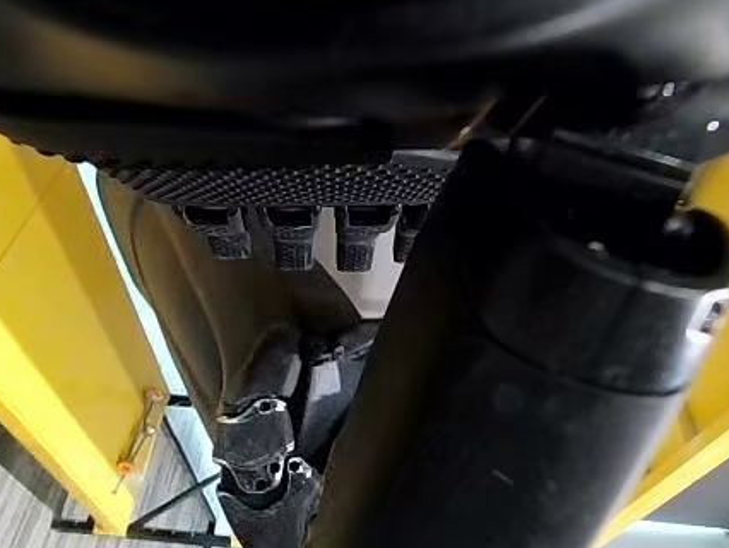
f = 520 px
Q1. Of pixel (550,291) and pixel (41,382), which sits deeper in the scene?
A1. pixel (41,382)

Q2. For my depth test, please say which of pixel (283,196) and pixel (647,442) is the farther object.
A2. pixel (283,196)

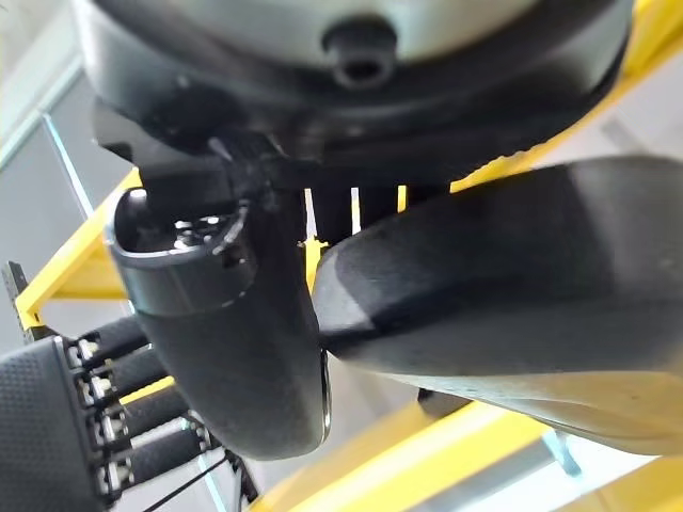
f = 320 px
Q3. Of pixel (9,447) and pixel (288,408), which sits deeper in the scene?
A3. pixel (9,447)

